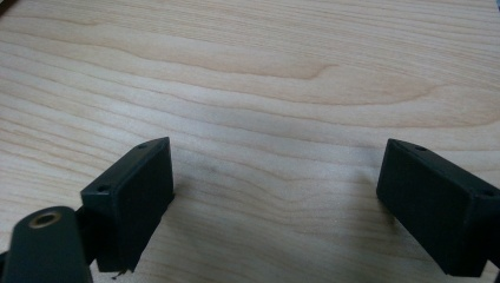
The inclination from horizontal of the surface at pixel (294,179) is 0 degrees.
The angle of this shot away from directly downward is 27 degrees.
